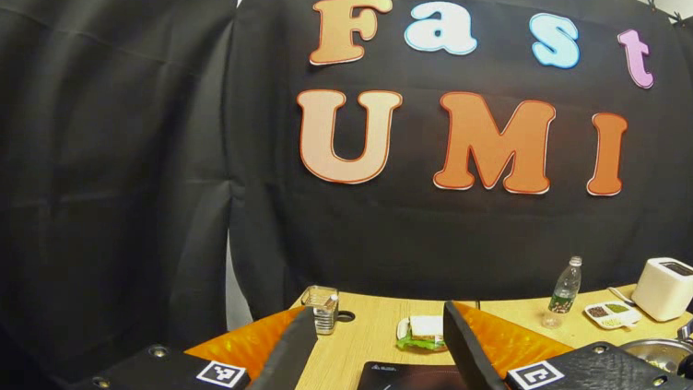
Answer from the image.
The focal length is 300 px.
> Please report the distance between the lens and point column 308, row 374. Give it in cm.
41.2 cm
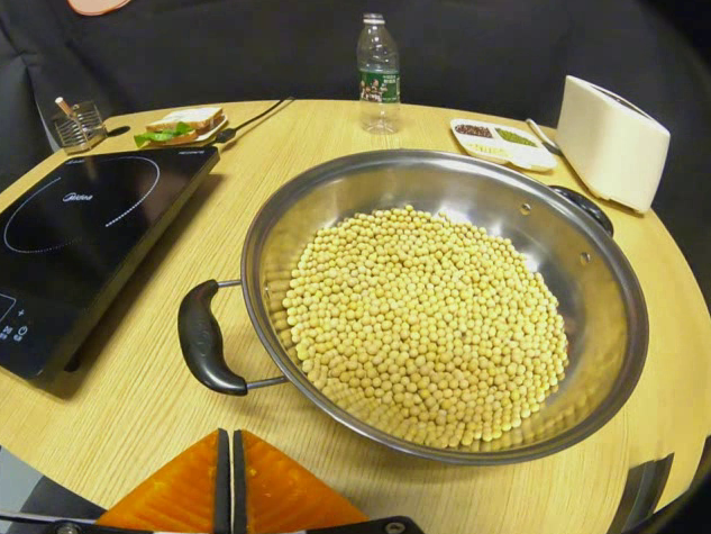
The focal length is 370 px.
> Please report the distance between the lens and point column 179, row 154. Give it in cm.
34.0 cm
